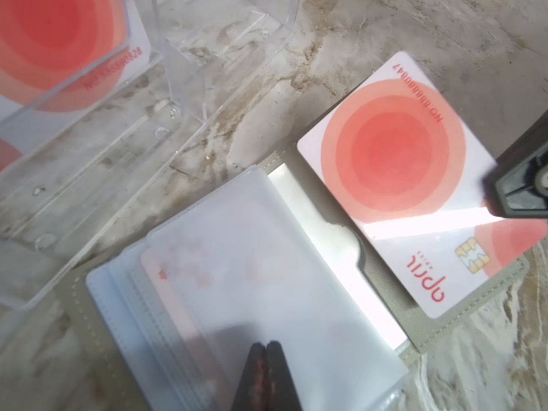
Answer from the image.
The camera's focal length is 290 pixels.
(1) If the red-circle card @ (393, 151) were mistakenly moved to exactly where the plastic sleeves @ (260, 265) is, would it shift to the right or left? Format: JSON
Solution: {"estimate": "left"}
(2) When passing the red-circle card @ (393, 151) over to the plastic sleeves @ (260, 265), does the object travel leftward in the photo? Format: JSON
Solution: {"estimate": "yes"}
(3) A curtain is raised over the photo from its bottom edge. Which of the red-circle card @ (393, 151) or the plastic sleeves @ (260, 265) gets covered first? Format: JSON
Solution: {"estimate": "the plastic sleeves"}
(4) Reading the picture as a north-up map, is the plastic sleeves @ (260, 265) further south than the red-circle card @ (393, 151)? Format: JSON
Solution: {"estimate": "yes"}
